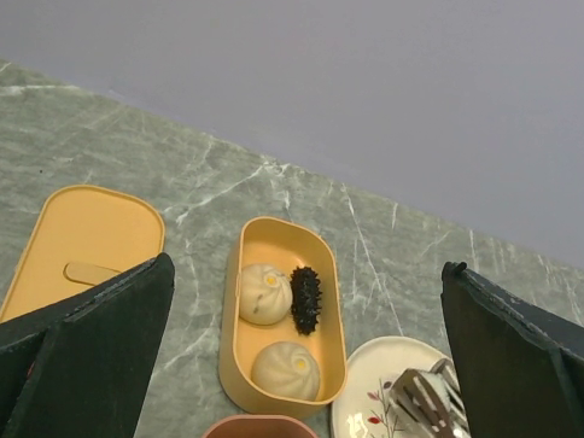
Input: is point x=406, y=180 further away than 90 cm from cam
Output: nope
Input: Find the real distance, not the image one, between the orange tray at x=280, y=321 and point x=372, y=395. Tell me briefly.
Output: Just about 11.0 cm.
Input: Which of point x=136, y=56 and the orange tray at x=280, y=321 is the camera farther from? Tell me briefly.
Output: Point x=136, y=56 is deeper.
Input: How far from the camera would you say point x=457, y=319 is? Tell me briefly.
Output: 12.9 cm or so.
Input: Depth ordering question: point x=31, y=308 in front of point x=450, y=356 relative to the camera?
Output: yep
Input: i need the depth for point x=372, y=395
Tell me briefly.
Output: Around 43.7 cm.
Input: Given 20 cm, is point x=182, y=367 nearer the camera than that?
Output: nope
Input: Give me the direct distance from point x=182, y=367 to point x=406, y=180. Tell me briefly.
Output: About 42.1 cm, straight-line.
